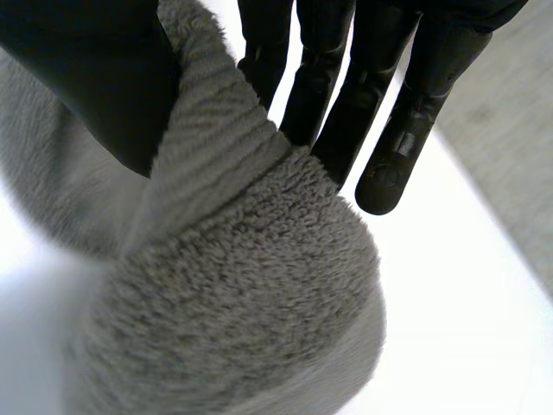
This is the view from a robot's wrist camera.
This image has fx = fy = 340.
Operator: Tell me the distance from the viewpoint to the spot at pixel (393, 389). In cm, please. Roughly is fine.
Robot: About 27 cm.
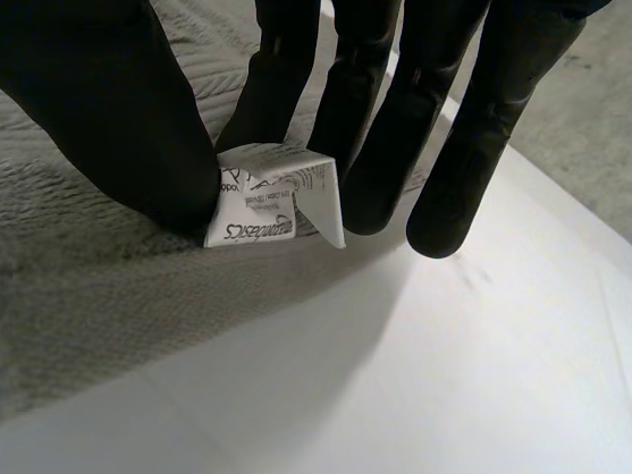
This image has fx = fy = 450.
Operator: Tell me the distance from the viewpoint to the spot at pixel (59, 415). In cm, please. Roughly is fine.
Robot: About 8 cm.
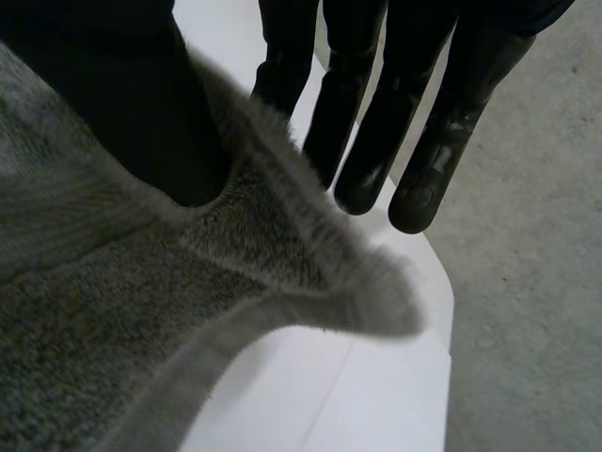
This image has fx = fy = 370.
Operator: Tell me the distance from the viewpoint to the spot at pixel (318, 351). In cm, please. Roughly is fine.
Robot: About 23 cm.
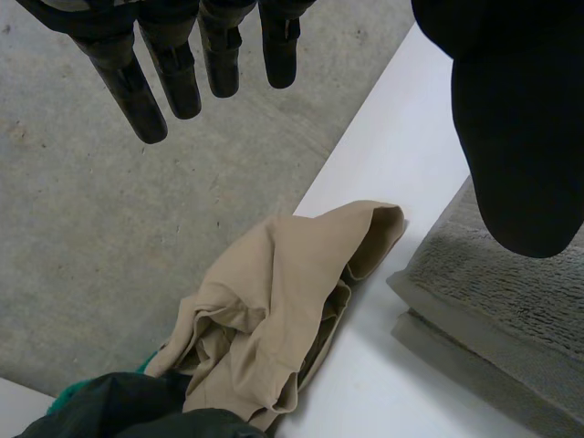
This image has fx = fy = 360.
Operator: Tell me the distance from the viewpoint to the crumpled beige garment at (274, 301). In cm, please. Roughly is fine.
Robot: About 37 cm.
